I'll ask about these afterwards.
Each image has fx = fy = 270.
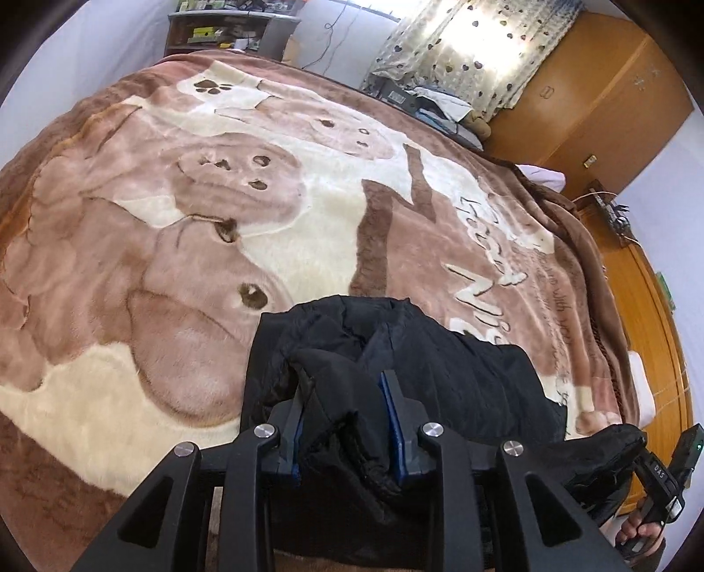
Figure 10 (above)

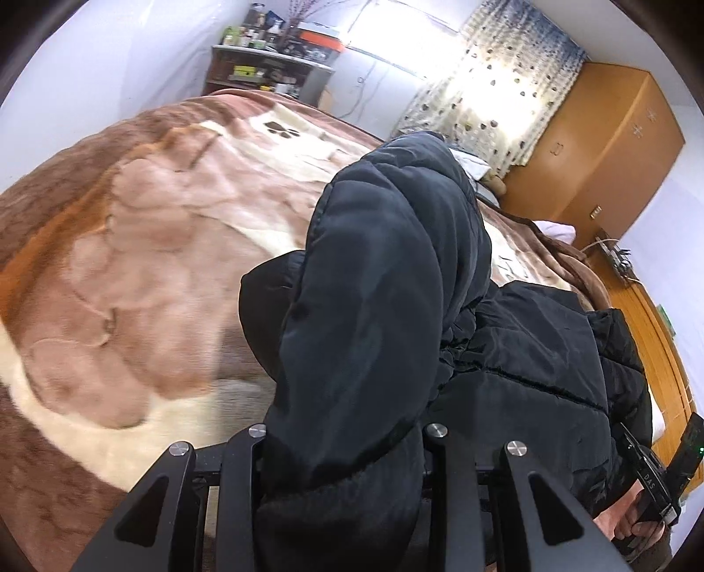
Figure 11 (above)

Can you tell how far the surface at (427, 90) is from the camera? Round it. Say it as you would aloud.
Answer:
One hundred twenty-eight centimetres.
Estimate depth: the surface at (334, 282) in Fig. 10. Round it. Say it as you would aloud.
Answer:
Thirty-eight centimetres.
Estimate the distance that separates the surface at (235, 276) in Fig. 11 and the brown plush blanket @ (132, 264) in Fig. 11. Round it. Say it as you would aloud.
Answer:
Thirteen centimetres.
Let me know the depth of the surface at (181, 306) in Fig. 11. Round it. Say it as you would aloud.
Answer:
Twenty-four centimetres.
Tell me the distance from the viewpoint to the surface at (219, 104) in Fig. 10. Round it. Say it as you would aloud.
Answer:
Forty-seven centimetres.
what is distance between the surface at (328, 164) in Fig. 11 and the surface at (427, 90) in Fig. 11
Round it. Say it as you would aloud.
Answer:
One hundred thirty-six centimetres.
